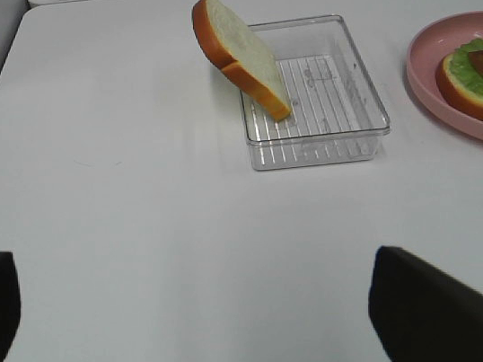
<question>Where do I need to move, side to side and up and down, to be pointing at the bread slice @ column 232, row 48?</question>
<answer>4.3 cm to the right, 2.4 cm up</answer>
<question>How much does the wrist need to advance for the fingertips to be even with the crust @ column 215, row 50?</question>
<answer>32.7 cm</answer>
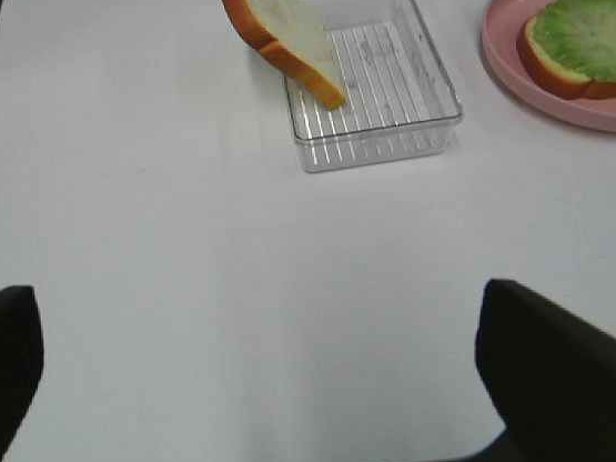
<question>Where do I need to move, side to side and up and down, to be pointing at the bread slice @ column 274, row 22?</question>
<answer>1.8 cm to the right, 3.1 cm up</answer>
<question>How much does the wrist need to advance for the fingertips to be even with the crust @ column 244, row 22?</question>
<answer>33.5 cm</answer>
